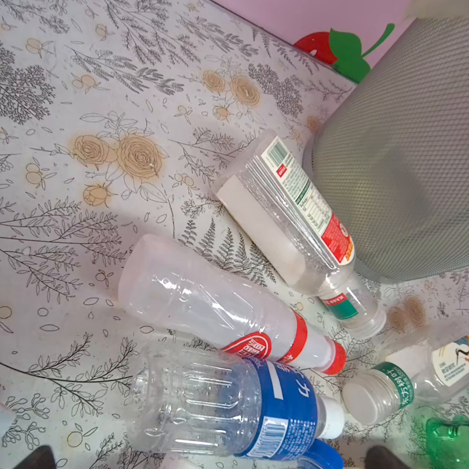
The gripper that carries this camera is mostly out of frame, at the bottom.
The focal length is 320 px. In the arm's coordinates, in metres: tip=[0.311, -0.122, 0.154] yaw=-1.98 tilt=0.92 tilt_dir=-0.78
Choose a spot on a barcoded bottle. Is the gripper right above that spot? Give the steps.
Barcoded bottle: pixel (209, 402)
Where the gripper would land: (125, 439)
Gap right in the picture ≈ 0.040 m
Gap up in the picture ≈ 0.019 m
Picture right, in the arm's axes = (cos(yaw), sin(yaw)) = (cos(-1.98), sin(-1.98)) = (-0.398, -0.917)
Picture up, in the arm's axes = (-sin(yaw), cos(yaw)) = (0.917, -0.398)
Move = gap right × picture right + gap up × picture up = 0.040 × (-0.398, -0.917) + 0.019 × (0.917, -0.398) = (0.002, -0.044) m
Target = tip + move = (0.311, -0.122) + (0.002, -0.044) = (0.313, -0.166) m
Length of the move = √(0.002² + (-0.044)²) = 0.044 m
Lined up (within 0.02 m)? 0.044 ≥ 0.02, so no
